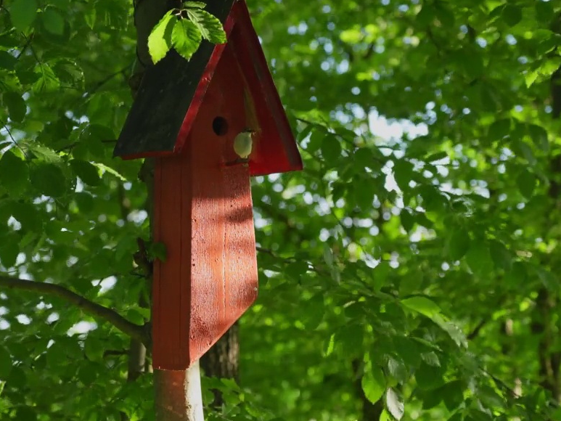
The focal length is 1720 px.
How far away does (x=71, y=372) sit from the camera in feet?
19.1

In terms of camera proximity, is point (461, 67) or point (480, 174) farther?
point (480, 174)

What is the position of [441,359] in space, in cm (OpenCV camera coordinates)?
(49, 45, 525)

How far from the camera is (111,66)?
8245mm

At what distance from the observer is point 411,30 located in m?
13.4

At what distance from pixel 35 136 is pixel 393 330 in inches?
74.6

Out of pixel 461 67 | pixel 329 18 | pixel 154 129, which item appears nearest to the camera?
pixel 154 129

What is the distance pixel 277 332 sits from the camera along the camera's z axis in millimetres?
11554

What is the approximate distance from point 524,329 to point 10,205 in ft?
27.6

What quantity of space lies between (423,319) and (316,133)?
29.1 inches

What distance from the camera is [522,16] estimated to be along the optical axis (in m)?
6.18

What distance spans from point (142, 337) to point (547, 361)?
7155mm

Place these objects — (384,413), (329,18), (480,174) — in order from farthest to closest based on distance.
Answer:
1. (329,18)
2. (480,174)
3. (384,413)

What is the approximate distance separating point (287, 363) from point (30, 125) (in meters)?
7.12

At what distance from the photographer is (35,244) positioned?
6275 millimetres

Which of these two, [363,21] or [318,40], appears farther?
[318,40]

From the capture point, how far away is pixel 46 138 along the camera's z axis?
5492 mm

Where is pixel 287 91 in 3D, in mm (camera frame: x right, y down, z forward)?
(46, -839, 12096)

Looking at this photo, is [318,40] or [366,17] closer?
[366,17]

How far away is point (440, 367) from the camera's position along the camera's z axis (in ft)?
16.7

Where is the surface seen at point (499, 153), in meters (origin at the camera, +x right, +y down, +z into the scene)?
(1.43, -0.37, 11.28)

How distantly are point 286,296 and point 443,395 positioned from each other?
5.95ft

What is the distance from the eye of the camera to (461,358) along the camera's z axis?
17.3ft
